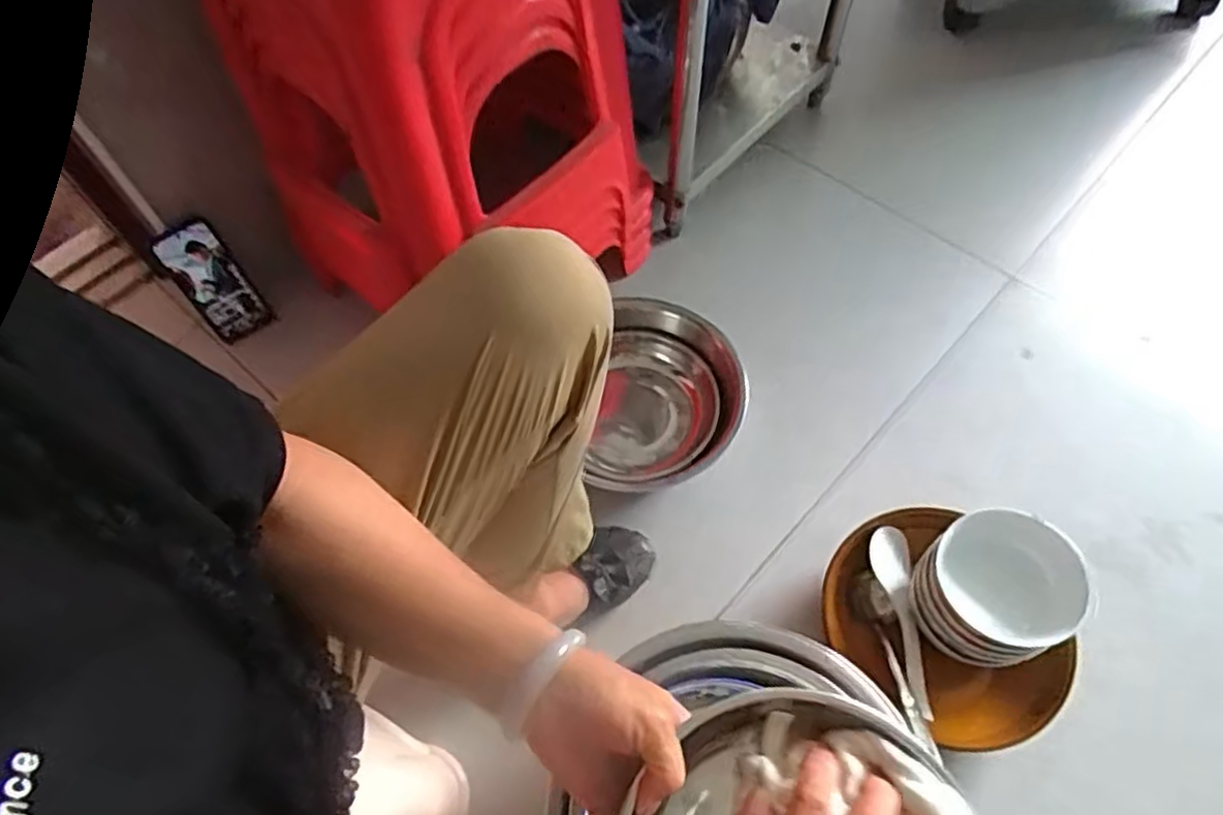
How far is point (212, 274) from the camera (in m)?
0.972
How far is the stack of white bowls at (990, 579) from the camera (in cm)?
70.6
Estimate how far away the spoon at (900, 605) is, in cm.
74.3
